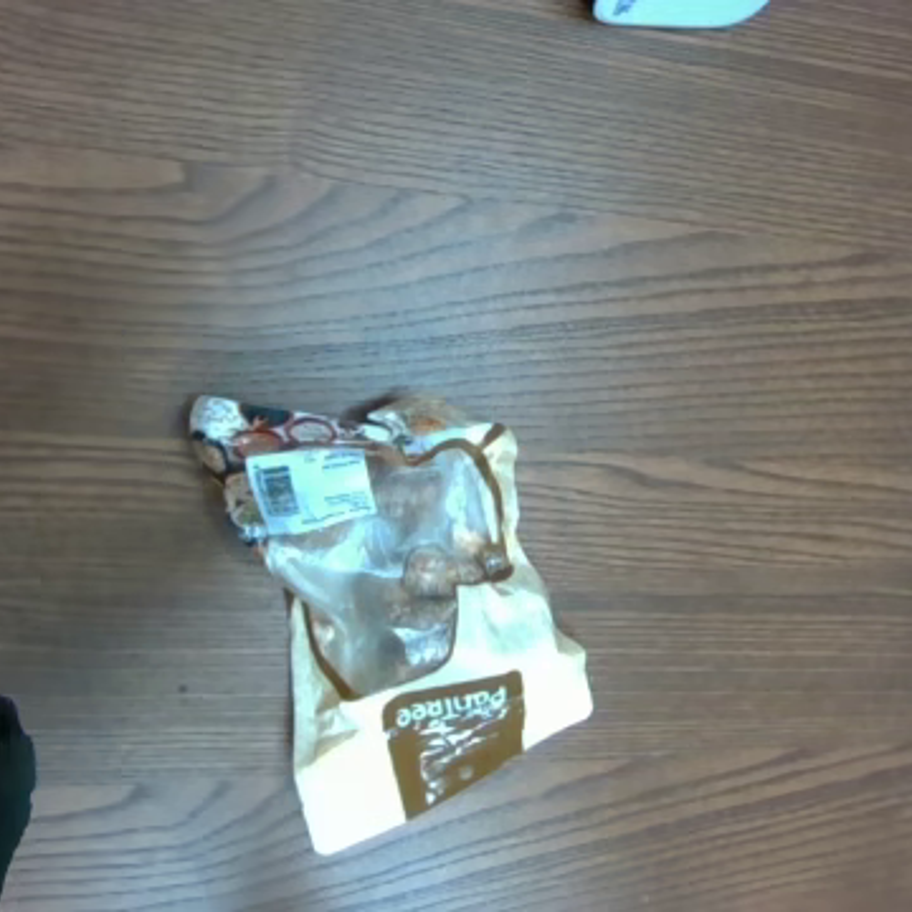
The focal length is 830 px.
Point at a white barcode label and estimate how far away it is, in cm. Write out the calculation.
Location: (312, 485)
Edge pixels: (257, 500), (365, 473)
Size in the image = √((365 − 257)² + (500 − 473)²) = 111 px
Physical size ≈ 4.7 cm
Depth = focal length × physical size / size in the image = 830 × 4.7 / 111 = 35.1 cm
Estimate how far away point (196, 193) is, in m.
0.366
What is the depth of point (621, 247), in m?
0.417
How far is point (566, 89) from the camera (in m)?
0.403
